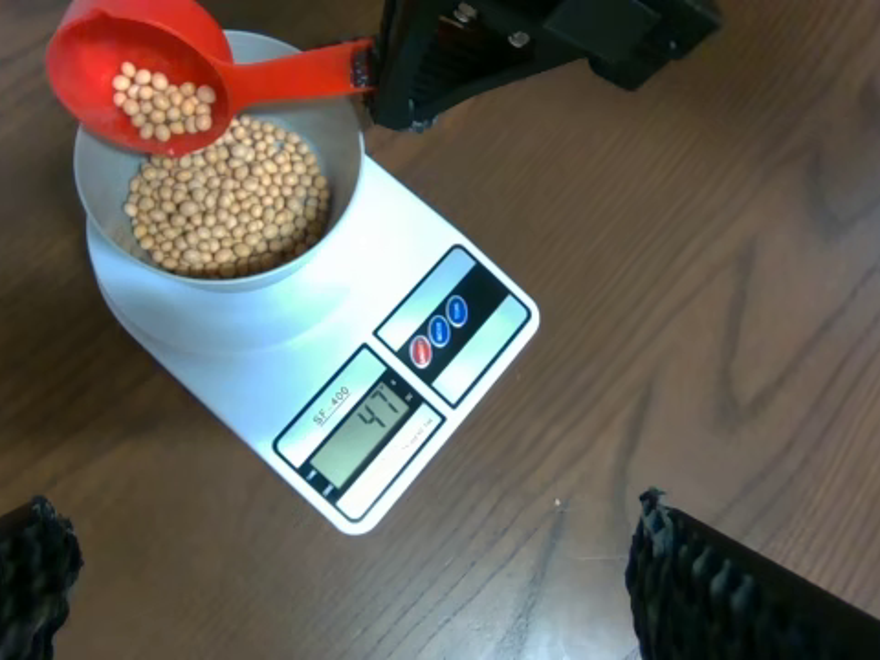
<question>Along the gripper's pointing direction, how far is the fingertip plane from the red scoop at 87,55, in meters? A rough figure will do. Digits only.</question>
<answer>0.18</answer>
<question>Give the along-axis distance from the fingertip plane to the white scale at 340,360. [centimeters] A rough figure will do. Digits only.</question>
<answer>18</answer>
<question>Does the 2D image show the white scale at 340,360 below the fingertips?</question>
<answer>no</answer>
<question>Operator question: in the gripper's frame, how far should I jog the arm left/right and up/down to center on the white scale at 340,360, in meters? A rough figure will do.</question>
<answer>left by 0.01, down by 0.07</answer>
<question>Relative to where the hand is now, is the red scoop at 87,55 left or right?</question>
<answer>left</answer>
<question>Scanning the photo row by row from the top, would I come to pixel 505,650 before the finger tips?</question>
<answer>no</answer>
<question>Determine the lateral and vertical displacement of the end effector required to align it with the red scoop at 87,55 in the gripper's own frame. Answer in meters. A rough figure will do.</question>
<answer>left by 0.10, up by 0.07</answer>
